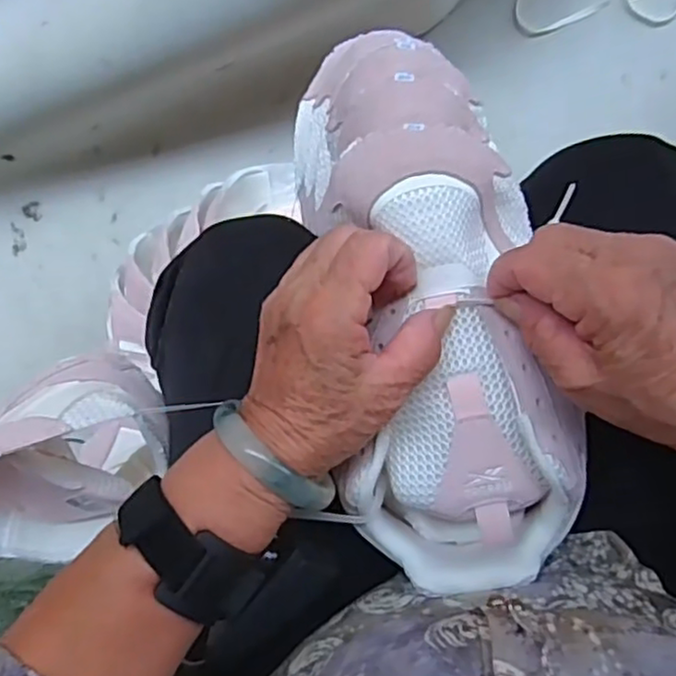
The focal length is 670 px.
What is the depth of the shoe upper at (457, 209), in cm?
33.6
